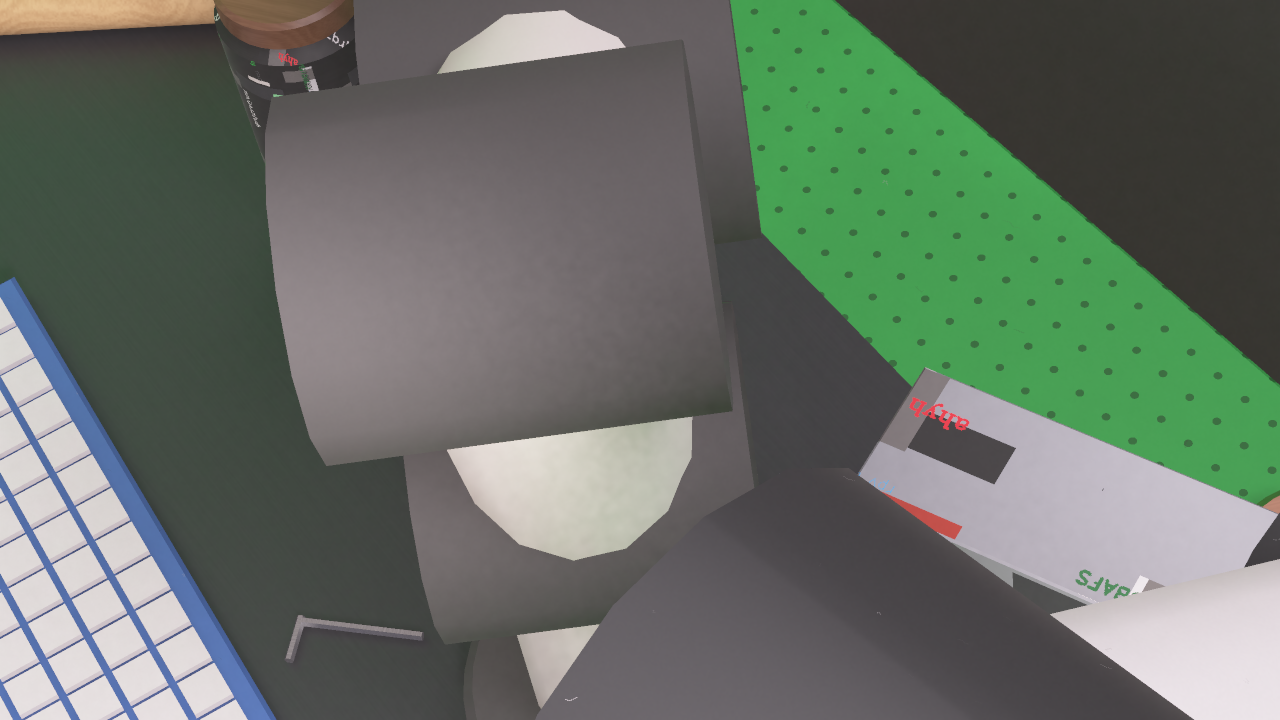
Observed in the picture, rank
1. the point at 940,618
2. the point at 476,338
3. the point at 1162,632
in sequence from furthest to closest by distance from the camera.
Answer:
the point at 476,338 > the point at 1162,632 > the point at 940,618

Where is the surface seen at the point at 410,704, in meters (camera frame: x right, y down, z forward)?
(-0.087, 0.131, 1.172)

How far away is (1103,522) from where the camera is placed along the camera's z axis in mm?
957

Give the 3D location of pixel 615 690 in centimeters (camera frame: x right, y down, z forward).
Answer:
(-0.4, 5.1, 47.9)

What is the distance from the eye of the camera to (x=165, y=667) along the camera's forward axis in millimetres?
1178

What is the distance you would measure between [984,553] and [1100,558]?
3.6 centimetres

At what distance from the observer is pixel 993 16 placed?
196.0 cm

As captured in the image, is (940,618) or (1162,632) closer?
(940,618)

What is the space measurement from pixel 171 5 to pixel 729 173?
0.535 meters

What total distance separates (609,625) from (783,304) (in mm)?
779

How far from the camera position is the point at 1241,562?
0.943 meters

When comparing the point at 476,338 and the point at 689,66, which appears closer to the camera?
the point at 476,338

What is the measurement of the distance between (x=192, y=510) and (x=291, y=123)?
1.536 ft

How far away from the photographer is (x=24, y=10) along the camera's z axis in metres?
1.367

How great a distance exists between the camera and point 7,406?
125.2 cm

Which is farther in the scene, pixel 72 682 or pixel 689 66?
pixel 72 682

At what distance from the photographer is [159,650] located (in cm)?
117.9

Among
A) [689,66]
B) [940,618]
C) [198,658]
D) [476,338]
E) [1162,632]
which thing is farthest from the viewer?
[198,658]

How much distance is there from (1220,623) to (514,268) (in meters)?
0.258

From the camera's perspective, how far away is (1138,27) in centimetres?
181.0

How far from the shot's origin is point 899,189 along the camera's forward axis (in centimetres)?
128.1

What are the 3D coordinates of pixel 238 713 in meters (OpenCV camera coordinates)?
(-0.151, 0.133, 1.159)

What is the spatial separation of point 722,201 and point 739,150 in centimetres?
1.9
